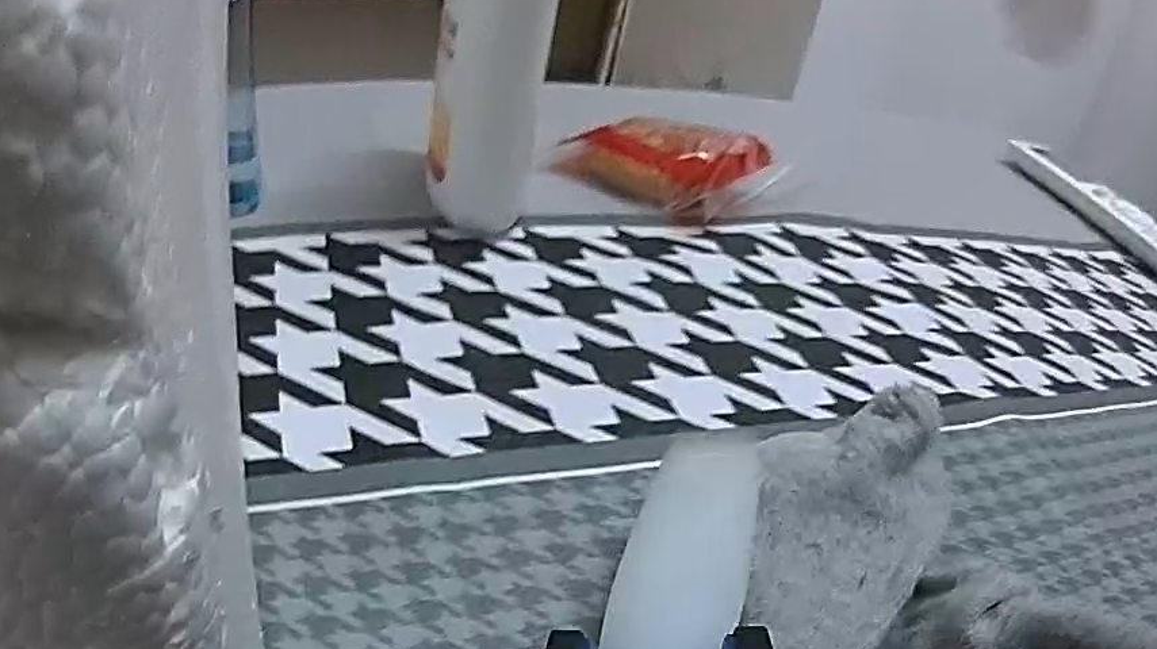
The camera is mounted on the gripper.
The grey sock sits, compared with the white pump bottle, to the right in the photo.
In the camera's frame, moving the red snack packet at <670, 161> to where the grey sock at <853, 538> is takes 41 mm to the right, 135 mm down and 128 mm back.
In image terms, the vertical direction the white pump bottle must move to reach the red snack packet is down.
